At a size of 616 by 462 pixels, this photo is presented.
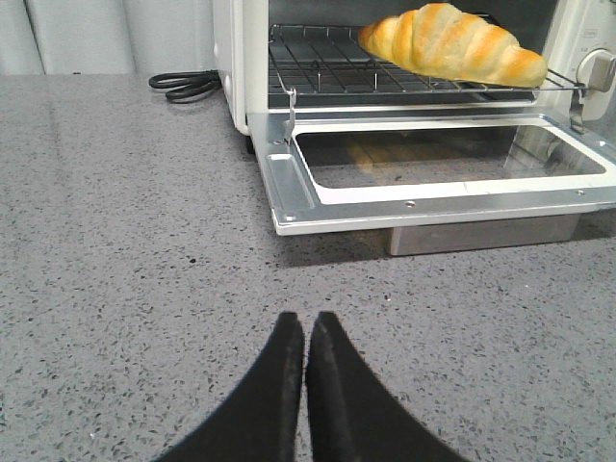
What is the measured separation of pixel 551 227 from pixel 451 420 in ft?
0.550

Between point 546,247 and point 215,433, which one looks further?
point 546,247

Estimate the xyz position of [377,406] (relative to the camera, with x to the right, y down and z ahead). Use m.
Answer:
(0.011, 0.030, 0.074)

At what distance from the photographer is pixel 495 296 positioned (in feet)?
0.905

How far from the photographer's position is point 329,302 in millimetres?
265

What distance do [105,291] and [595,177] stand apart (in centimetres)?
32.9

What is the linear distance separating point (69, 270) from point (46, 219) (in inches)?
2.51

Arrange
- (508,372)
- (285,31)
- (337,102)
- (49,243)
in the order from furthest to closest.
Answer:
(285,31) → (337,102) → (49,243) → (508,372)

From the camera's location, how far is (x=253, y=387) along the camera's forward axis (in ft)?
0.258

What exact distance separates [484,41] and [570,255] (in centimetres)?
16.9

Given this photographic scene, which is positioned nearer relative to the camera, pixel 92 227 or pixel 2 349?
pixel 2 349

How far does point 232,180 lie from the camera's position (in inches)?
15.02

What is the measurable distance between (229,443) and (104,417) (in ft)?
0.542

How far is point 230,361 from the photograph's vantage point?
22.7 centimetres

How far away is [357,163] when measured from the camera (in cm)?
40.8

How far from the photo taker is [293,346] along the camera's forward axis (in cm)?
9.3

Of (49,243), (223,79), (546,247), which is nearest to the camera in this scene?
(49,243)

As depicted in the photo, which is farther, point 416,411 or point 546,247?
point 546,247

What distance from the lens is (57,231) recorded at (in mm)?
311

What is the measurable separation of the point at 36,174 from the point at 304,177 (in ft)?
0.720

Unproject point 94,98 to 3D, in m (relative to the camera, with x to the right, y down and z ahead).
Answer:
(-0.236, -0.125, 0.529)

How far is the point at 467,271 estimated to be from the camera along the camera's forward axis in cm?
29.5

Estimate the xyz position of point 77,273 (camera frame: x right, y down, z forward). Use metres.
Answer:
(-0.133, 0.036, 0.276)
